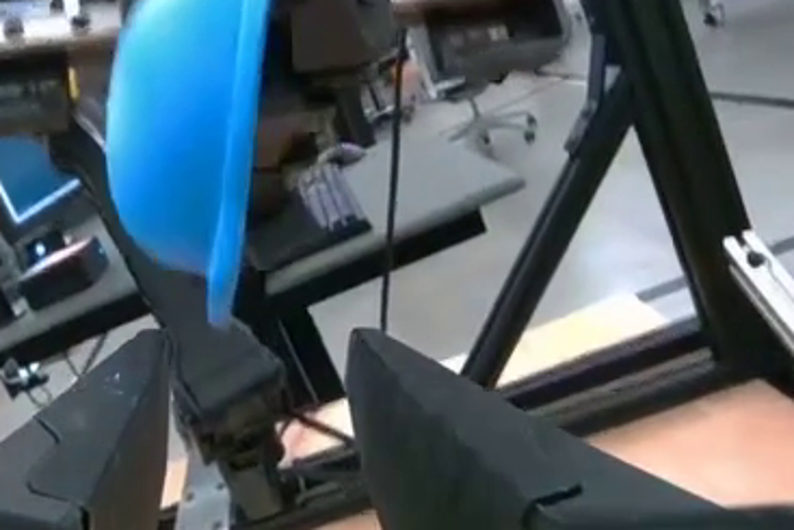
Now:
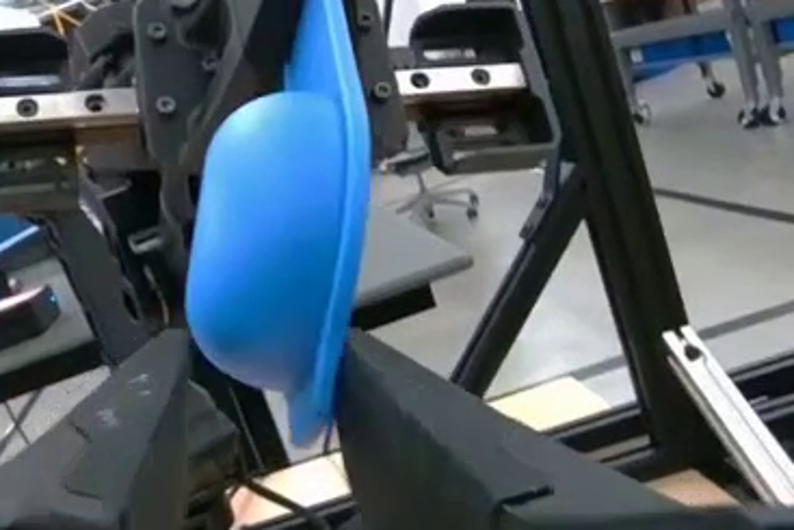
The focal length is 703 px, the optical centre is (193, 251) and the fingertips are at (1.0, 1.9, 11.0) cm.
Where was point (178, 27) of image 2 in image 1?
out of view
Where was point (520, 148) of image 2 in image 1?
[526, 45]
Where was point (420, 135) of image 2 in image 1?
[423, 42]
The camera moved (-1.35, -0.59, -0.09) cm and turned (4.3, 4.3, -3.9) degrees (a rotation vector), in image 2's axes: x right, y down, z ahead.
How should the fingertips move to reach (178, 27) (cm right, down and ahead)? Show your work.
In image 1: out of view, so can't triangulate
Depth ≈ 19.3 cm
Right of the camera = (x − centre x) × depth / focal length = (178 − 193) × 19.3 / 703 = -0.4 cm
Down from the camera = (y − centre y) × depth / focal length = (27 − 251) × 19.3 / 703 = -6.1 cm
From the fingertips = (right, down, depth) − fingertips = (-0.4, -6.1, 19.3) − (1.0, 1.9, 11.0) = (-1.4, -8.0, 8.3) cm
Between the fingers? no
